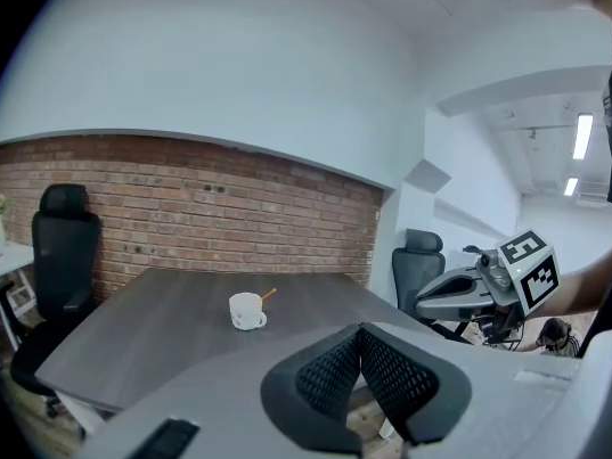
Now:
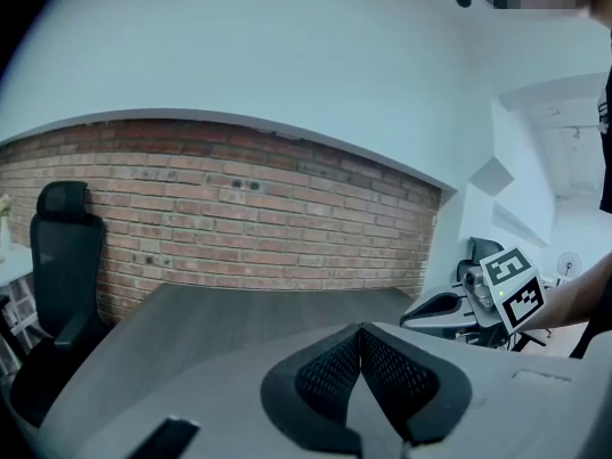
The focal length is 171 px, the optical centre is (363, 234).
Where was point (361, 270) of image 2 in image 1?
[310, 257]
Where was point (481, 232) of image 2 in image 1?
[420, 225]
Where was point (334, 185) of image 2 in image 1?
[284, 187]
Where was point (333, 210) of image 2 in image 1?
[284, 207]
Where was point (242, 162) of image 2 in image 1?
[211, 171]
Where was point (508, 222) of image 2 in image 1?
[460, 217]
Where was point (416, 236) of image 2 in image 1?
[360, 229]
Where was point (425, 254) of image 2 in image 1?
[370, 245]
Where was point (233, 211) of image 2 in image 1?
[204, 209]
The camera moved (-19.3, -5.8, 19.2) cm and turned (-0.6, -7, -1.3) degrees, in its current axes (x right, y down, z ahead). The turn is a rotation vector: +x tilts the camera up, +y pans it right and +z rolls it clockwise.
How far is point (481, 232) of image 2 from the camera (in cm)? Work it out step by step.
Same point in image 1: (420, 225)
Lens distortion: too large to triangulate
Estimated depth ≈ 102.2 cm
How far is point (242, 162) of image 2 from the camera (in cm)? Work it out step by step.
Same point in image 1: (211, 171)
Lens distortion: too large to triangulate
Estimated depth ≈ 55.3 cm
